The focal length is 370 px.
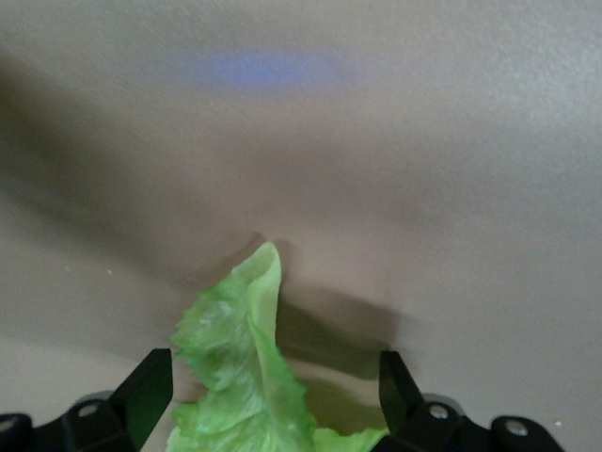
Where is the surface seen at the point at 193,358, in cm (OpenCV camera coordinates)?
(-4.3, 5.1, 14.1)

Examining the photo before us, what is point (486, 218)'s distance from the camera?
4.72 inches

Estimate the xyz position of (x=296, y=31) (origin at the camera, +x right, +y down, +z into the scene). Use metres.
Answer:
(-0.002, -0.055, 0.101)

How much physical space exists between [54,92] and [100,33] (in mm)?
25

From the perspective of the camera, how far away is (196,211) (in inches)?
4.99

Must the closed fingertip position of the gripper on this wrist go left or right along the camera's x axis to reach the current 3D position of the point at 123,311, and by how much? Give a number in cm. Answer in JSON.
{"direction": "left", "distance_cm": 6.3}

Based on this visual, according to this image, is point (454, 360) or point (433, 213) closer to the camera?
point (433, 213)

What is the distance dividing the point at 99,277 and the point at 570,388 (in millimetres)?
195

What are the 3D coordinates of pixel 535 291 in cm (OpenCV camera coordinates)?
(8.4, 2.3, 13.0)

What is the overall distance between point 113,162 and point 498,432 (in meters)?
0.140

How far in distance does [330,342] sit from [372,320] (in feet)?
0.065

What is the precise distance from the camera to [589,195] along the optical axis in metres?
0.114

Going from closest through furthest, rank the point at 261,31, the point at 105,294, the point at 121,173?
the point at 261,31, the point at 121,173, the point at 105,294

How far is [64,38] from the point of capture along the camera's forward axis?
0.106m

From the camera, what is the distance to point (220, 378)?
0.139 m

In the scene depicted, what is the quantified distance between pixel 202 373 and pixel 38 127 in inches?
4.09

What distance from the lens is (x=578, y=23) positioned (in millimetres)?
95

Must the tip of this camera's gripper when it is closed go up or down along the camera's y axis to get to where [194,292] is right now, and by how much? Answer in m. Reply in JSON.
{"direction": "up", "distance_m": 0.035}

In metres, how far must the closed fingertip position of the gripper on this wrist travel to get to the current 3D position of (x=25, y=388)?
0.124

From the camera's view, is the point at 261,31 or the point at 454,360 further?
the point at 454,360

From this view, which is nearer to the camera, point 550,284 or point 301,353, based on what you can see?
point 550,284

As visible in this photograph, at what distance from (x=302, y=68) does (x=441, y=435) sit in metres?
0.107

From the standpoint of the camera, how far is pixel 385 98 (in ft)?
0.349

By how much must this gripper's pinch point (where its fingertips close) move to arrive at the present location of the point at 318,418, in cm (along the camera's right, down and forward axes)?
(1.8, 2.7, 0.1)

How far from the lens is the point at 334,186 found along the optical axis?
4.69 inches

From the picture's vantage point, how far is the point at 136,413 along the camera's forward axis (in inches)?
4.67

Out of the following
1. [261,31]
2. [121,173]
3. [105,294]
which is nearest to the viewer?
[261,31]
